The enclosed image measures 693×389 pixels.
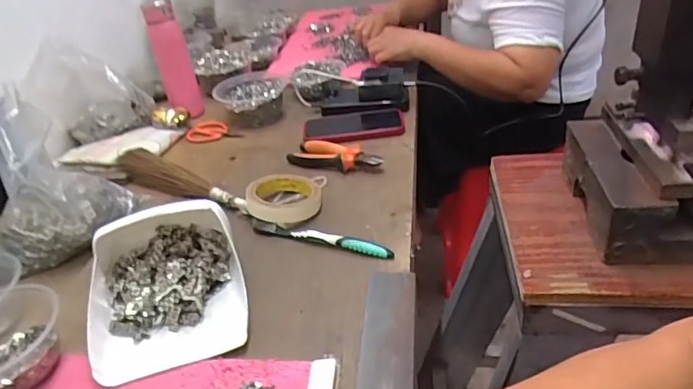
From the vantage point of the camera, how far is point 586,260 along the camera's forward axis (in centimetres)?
59.5

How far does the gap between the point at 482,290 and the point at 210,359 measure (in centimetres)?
59.8

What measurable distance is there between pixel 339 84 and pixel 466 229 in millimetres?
669

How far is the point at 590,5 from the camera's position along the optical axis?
3.275ft

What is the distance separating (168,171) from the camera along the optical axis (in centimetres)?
75.2

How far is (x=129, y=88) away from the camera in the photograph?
3.072 feet

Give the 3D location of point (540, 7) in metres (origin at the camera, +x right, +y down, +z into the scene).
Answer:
(0.355, -0.344, 0.940)

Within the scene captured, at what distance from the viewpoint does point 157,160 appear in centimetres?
78.6

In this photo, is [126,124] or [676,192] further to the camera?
[126,124]

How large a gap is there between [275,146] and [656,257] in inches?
21.66

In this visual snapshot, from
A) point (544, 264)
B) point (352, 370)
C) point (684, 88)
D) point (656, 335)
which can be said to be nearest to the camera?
point (656, 335)

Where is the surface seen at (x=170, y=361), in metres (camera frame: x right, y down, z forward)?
(-0.168, 0.159, 0.488)

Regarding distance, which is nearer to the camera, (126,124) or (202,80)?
(126,124)

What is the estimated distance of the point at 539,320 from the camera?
0.585m

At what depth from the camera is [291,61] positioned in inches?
46.64

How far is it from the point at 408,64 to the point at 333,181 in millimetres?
404

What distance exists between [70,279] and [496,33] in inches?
33.33

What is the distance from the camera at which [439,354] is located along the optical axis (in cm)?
107.3

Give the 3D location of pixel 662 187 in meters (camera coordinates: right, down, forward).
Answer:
(0.331, -0.008, 0.548)

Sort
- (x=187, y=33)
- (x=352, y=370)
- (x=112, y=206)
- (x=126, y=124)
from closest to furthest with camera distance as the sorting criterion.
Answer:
1. (x=352, y=370)
2. (x=112, y=206)
3. (x=126, y=124)
4. (x=187, y=33)

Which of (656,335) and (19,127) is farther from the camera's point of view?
(19,127)

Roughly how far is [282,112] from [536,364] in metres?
0.593

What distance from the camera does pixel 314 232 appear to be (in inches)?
24.21
